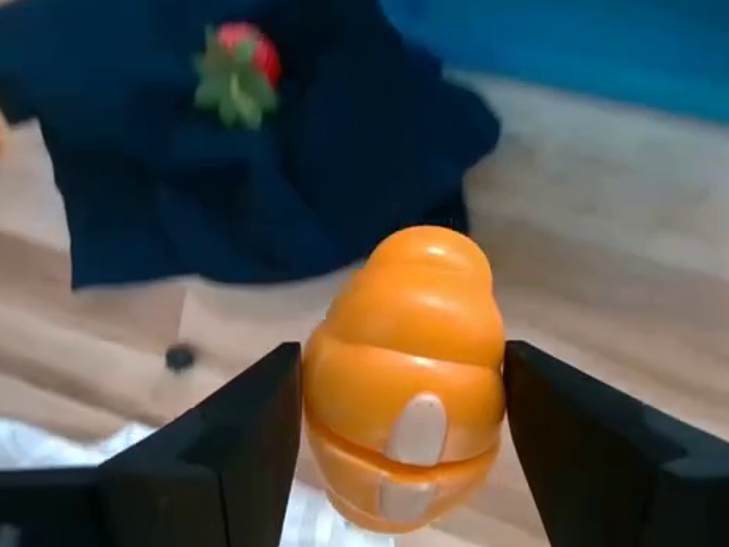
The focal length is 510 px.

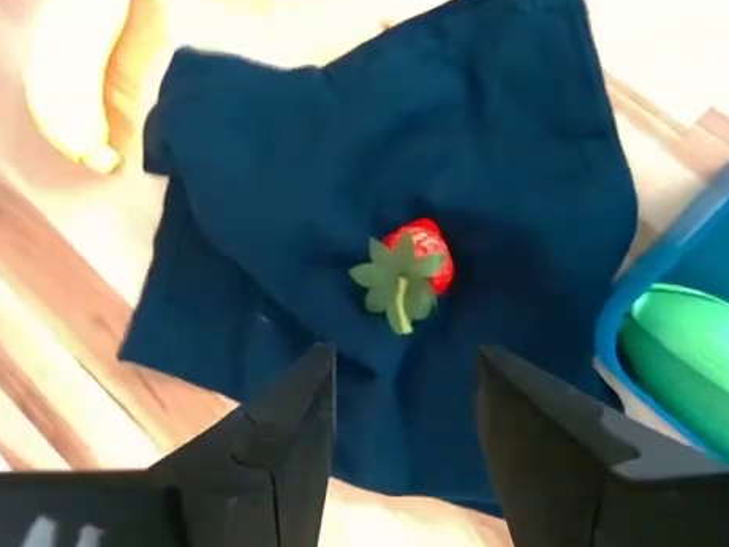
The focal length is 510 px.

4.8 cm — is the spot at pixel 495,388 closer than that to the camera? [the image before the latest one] No
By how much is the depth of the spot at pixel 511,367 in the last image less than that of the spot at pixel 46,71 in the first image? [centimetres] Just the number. 13.8
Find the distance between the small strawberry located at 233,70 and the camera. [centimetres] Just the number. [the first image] 21.7
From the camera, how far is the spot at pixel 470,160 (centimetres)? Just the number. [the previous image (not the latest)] 21.2
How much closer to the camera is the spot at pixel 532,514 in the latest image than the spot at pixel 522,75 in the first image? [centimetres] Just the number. 15.7
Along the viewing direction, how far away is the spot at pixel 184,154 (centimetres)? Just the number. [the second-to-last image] 23.4
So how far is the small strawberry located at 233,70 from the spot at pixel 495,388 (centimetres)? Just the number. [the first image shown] 17.9
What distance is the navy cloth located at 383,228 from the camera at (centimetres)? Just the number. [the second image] 22.0
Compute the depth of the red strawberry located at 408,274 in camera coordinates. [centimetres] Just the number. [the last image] 19.9
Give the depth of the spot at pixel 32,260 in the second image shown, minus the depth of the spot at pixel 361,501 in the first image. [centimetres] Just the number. 17.0
